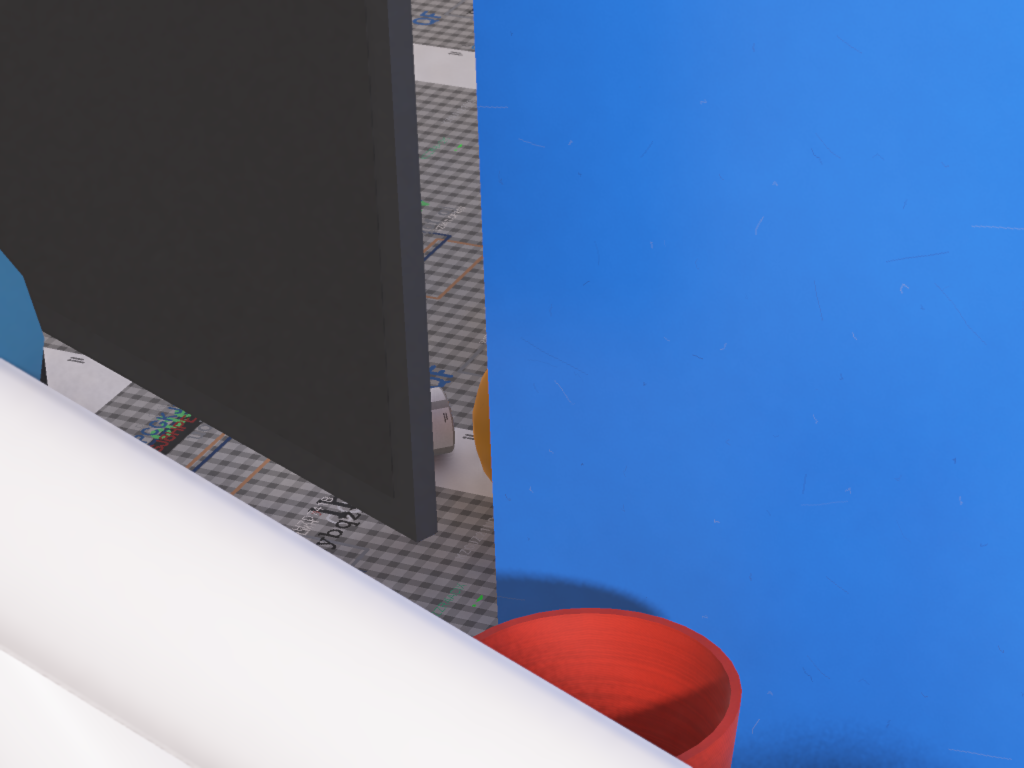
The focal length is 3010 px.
Where along the depth axis is the point at <202, 520>, counting from the camera (centimetres)? Leave out the unit.
60.3

Where along the depth axis is the point at <344, 618>, counting from the camera (centimetres)? Leave out the unit.
59.3

Where along the depth axis is the point at <750, 302>, counting from the camera (centimetres)? Leave out the unit.
86.0

